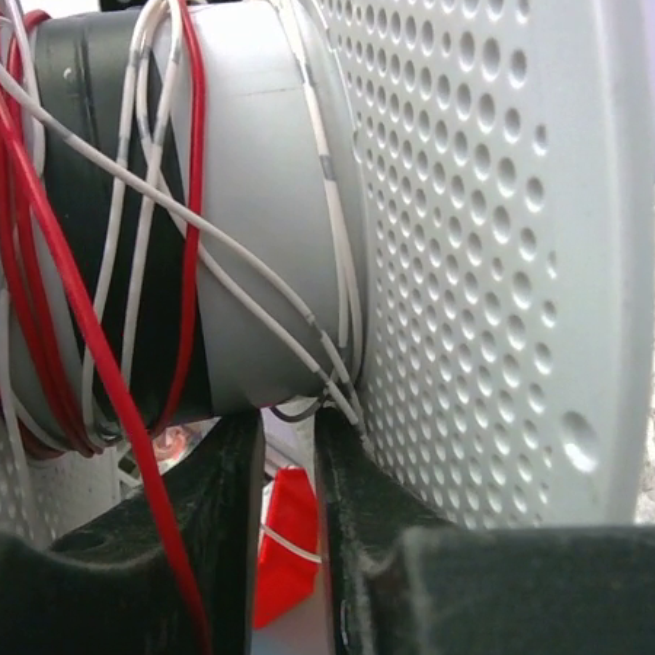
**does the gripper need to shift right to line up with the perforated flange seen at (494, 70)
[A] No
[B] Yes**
[B]

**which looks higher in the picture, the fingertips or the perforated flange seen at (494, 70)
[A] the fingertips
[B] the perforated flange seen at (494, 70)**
[B]

